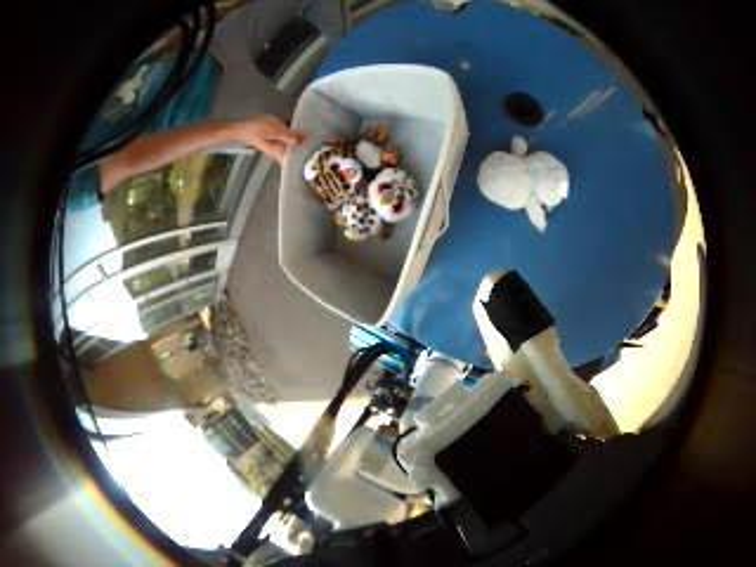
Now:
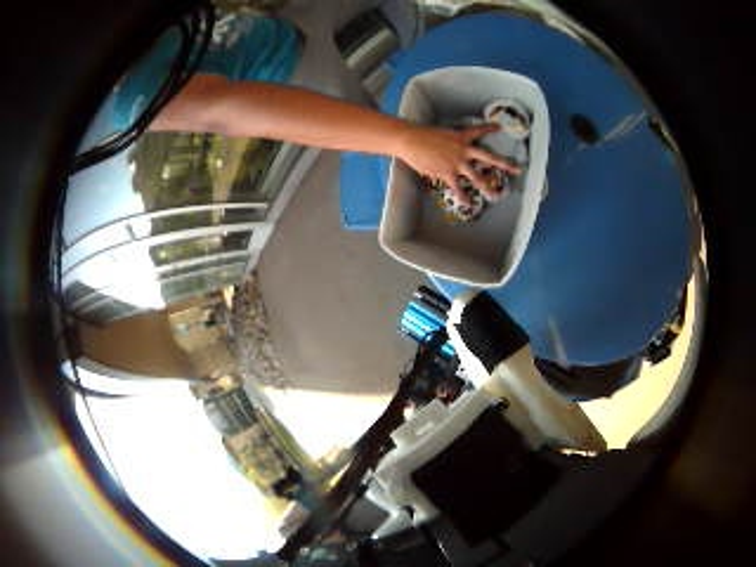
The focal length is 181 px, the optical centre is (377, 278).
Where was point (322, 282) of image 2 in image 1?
[290, 294]
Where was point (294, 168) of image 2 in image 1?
[247, 184]
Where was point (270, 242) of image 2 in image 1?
[236, 259]
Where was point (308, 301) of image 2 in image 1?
[280, 314]
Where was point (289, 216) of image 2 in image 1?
[249, 231]
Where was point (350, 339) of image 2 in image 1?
[326, 346]
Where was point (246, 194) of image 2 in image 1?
[208, 215]
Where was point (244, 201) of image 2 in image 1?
[206, 222]
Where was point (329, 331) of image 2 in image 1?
[305, 342]
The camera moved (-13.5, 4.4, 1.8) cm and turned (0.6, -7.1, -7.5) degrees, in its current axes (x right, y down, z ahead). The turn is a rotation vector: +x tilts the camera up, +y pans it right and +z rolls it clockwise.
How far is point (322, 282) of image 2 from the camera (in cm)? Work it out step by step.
Match in image 1: (290, 294)
Lens distortion: small
With the camera's turn undone = (290, 294) rotated by (-0.6, 7.1, 7.5) degrees = (315, 286)
Disparity in x = 315 − 322 = -7 px, too small to triangulate
Depth by eye ≈ 211.9 cm
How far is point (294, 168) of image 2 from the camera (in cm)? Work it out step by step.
Match in image 1: (247, 184)
Lens distortion: too large to triangulate
Depth by eye ≈ 176.2 cm
